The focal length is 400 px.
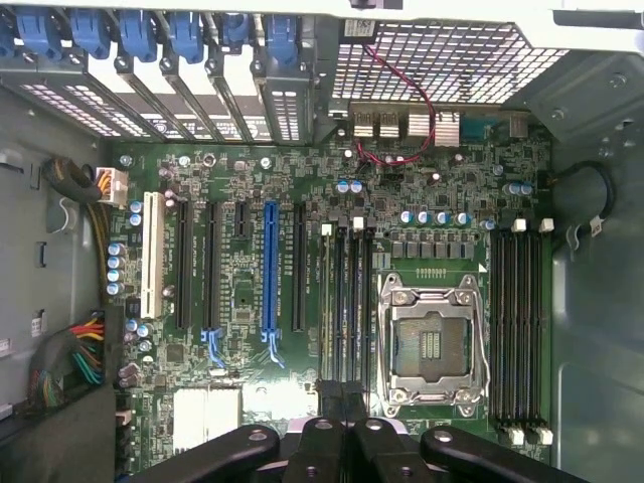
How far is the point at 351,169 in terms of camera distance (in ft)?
0.971

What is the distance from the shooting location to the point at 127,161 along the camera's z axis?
289 mm

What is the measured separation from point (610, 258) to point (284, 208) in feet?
0.713

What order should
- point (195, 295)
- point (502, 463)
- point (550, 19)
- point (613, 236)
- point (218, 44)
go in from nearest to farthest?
1. point (502, 463)
2. point (550, 19)
3. point (218, 44)
4. point (613, 236)
5. point (195, 295)

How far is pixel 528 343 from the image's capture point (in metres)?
0.293

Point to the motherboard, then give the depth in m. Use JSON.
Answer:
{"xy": [331, 291], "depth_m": 0.292}

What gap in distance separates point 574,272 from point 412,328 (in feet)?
0.400

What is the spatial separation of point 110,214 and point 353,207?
0.178m

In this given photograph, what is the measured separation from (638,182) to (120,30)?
282mm

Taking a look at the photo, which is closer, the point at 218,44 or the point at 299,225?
the point at 218,44

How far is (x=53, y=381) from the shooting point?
218 mm

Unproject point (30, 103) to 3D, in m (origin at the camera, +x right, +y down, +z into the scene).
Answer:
(-0.159, -0.079, 0.215)

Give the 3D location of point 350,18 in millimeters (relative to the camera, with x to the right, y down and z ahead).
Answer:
(11, -84, 145)

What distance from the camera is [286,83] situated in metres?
0.187

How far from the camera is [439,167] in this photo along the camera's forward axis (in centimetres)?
29.8

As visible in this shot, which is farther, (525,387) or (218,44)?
(525,387)

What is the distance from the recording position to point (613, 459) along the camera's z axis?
23.9 cm

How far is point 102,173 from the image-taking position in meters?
0.264
